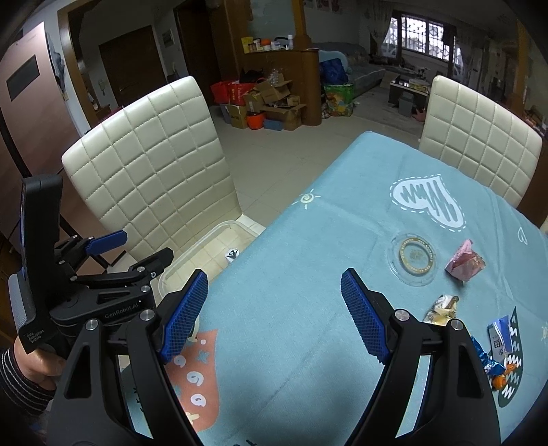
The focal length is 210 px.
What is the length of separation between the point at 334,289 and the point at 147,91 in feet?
13.843

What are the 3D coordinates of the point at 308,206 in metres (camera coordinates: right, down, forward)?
(0.056, -0.023, 0.338)

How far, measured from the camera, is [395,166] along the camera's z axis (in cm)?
38.1

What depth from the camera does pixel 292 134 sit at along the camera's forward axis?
2044mm

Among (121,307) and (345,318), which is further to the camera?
(345,318)

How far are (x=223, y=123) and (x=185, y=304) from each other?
9.188ft

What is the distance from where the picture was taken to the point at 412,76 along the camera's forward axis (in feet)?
9.520

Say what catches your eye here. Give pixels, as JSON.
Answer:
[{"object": "pink wrapper", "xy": [463, 262]}]

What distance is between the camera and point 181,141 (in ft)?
1.543

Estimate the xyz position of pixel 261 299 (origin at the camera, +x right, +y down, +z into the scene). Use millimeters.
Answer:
(-15, 98, 248)

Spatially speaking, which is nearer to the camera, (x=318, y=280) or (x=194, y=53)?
(x=318, y=280)

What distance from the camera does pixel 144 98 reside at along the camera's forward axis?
0.373m

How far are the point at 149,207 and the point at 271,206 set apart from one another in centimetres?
99.5

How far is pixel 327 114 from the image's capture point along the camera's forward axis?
225.2cm

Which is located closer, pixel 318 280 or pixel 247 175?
pixel 318 280

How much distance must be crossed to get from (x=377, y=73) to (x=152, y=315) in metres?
4.525

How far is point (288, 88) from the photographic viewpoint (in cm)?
192.7

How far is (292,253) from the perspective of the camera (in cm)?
28.6
